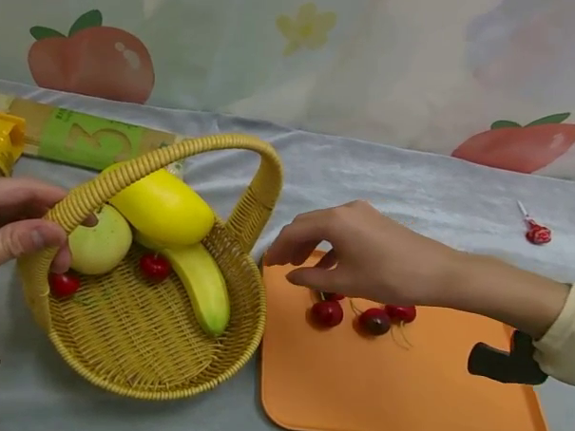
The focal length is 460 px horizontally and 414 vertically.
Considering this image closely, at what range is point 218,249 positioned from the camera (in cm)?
46.8

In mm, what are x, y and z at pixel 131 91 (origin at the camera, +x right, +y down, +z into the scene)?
(-207, -186, 592)

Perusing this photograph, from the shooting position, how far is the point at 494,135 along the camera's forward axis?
2.378 feet

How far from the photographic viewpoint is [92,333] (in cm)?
40.2

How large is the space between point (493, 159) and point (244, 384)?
0.544 meters

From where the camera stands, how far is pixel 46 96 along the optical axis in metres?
0.557

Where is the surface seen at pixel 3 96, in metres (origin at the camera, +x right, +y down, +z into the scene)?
(-0.335, -0.159, 0.498)

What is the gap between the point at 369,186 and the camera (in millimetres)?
660

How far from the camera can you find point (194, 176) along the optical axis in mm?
562

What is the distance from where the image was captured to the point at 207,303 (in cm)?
43.1

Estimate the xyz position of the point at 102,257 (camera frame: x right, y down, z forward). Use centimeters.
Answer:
(-16.5, 4.1, 38.9)

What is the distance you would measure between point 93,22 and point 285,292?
0.406 m

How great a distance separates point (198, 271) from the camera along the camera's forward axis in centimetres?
43.9

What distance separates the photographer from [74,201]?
0.227m

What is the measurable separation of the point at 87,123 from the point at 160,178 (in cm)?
18.7
